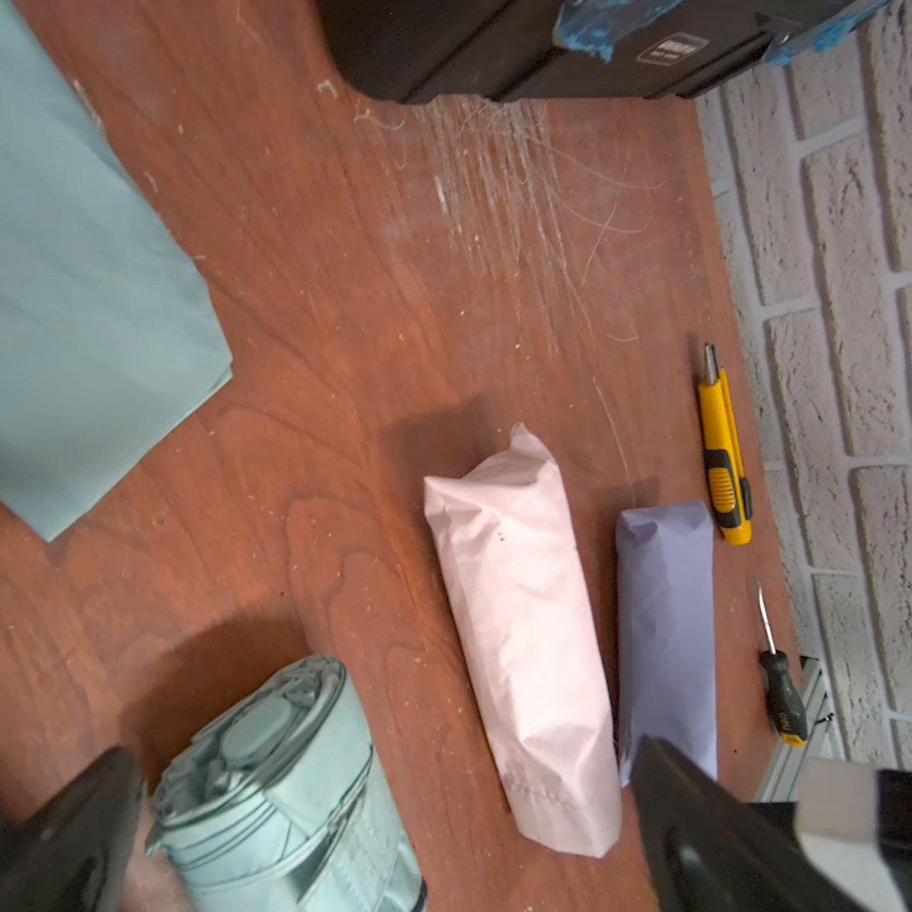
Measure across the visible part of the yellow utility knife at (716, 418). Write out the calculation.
Actual span ≈ 15.0 cm
Edge pixels: (705, 349), (738, 544)
Span in pixels = √((738 − 705)² + (544 − 349)²) = 198 px
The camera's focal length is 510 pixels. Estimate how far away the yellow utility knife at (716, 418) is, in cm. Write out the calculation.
Depth = focal length × actual span ÷ span in pixels = 510 × 15.0 ÷ 198 = 38.6 cm
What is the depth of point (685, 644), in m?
0.306
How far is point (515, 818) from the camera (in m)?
0.256
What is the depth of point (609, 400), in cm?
33.0
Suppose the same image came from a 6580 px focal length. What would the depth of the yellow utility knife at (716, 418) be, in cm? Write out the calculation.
Depth = focal length × actual span ÷ span in pixels = 6580 × 15.0 ÷ 198 = 498.5 cm
